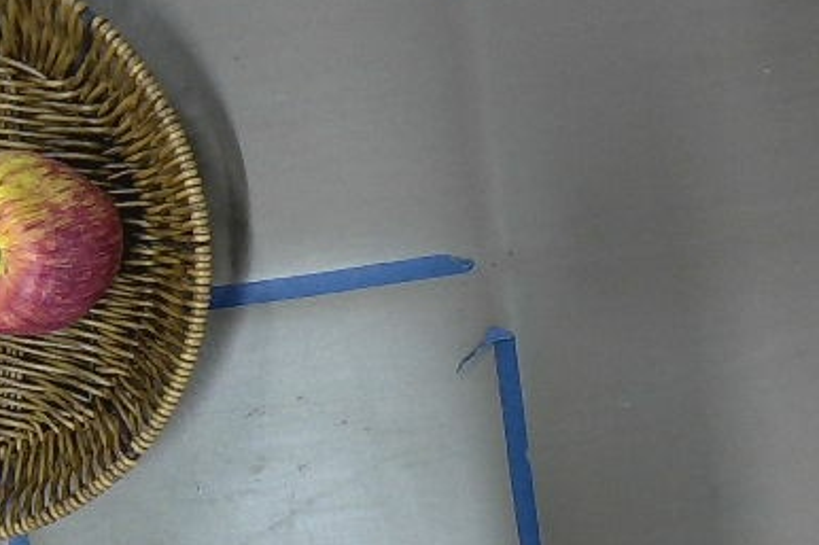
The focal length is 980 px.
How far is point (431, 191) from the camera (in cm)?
42.7
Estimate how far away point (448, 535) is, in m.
0.448
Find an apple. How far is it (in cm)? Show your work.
Position in the image: (20, 230)
Edges: (22, 151), (22, 333)
Size in pixels = 333 − 151 = 182 px
Physical size ≈ 7.2 cm
Distance = focal length × physical size / size in pixels = 980 × 7.2 / 182 = 38.8 cm
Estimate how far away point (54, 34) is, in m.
0.402
